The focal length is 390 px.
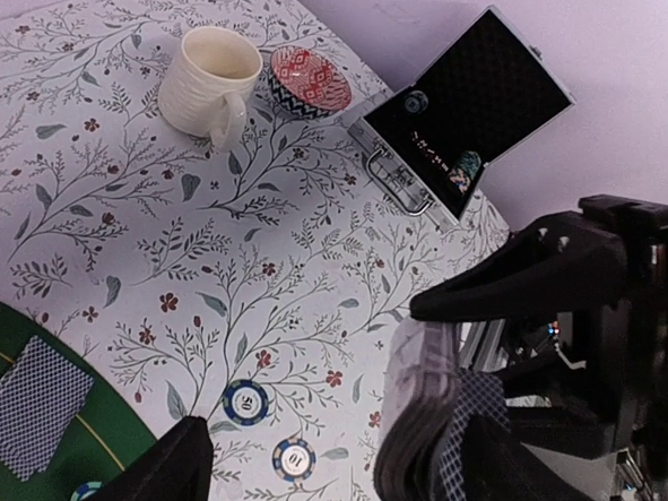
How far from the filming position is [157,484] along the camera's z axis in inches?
2.48

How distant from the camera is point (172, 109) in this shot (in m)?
0.354

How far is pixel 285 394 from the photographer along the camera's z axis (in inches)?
12.75

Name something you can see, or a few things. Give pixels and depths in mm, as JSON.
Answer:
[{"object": "red-patterned dish", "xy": [308, 84], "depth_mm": 497}]

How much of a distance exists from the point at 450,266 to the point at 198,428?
0.477m

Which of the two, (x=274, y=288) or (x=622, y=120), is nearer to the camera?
(x=274, y=288)

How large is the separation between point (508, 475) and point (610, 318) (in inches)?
3.30

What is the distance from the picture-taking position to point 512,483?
6.3 centimetres

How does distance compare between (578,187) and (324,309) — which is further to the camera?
(578,187)

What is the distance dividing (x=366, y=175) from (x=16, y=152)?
0.416 metres

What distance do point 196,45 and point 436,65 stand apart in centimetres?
41.0

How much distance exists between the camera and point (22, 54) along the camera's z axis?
11.68 inches

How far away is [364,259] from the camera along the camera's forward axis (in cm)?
44.0

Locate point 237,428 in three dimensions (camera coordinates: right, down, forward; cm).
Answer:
(-7.9, 14.6, 28.8)

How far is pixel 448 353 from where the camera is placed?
0.103 m

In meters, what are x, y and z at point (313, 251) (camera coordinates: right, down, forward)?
(-0.021, 0.001, 0.407)

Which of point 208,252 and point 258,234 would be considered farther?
point 258,234

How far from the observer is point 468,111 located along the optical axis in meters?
0.606
